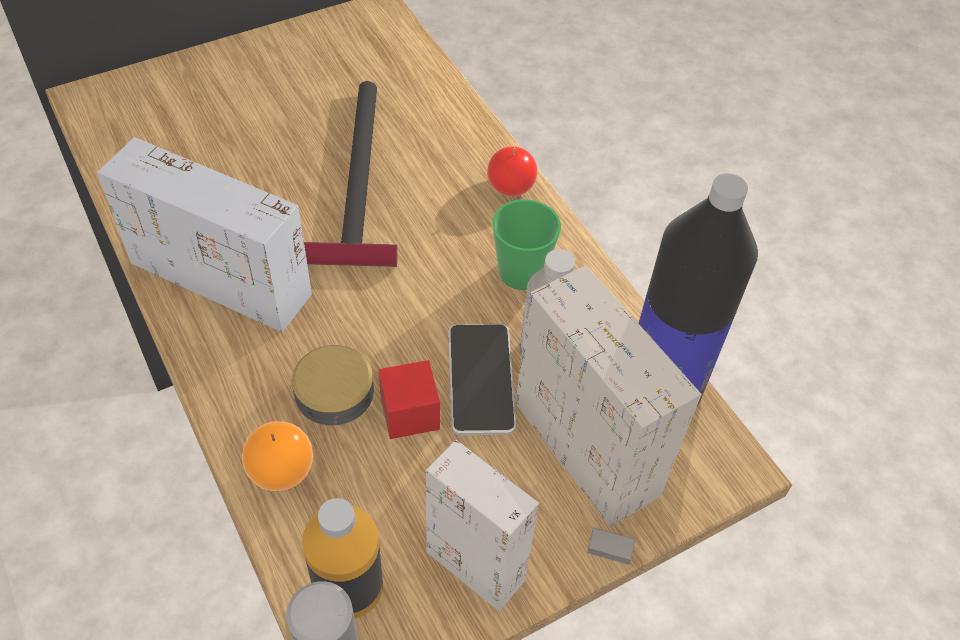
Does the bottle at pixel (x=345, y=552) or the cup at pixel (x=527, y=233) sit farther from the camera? the cup
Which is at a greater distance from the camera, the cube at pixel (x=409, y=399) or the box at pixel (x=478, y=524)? the cube
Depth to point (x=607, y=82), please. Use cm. 255.1 centimetres
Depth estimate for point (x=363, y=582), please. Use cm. 88.0 centimetres
